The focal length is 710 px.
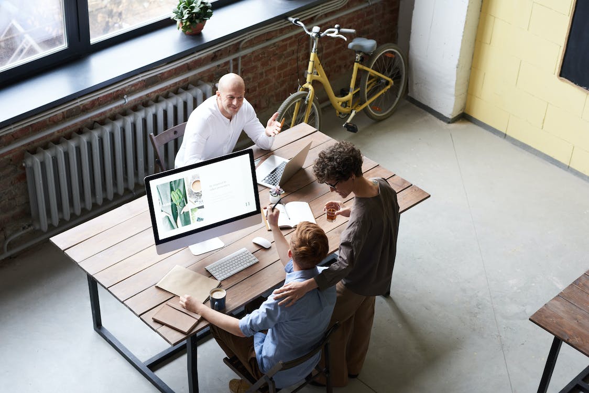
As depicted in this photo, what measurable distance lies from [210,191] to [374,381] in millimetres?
1552

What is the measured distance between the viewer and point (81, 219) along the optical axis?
5246mm

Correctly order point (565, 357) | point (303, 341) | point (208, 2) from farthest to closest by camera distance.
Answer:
point (208, 2) > point (565, 357) > point (303, 341)

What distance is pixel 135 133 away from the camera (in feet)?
17.3

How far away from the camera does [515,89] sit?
6.07 meters

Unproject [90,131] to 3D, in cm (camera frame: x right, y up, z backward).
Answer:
(-142, 45, -496)

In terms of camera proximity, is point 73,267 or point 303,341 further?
point 73,267

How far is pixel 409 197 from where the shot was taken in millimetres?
4285

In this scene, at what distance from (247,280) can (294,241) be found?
54cm

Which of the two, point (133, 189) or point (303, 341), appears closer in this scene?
point (303, 341)

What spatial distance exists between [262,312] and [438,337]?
166cm

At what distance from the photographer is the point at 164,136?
4551 millimetres

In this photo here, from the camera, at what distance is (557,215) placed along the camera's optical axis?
5.51 m

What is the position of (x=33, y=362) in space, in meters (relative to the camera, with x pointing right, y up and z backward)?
(-1.56, -0.99, -4.25)

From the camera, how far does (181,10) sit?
5.27 m

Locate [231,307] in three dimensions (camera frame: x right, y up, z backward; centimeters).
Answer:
(-31, -55, -353)

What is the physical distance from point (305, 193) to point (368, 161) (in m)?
0.58

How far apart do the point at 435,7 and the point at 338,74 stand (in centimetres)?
108

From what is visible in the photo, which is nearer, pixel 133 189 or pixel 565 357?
pixel 565 357

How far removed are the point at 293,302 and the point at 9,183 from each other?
2.53 metres

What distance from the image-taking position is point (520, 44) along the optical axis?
231 inches

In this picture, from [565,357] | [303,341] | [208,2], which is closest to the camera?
[303,341]

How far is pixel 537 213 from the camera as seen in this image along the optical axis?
5.53m
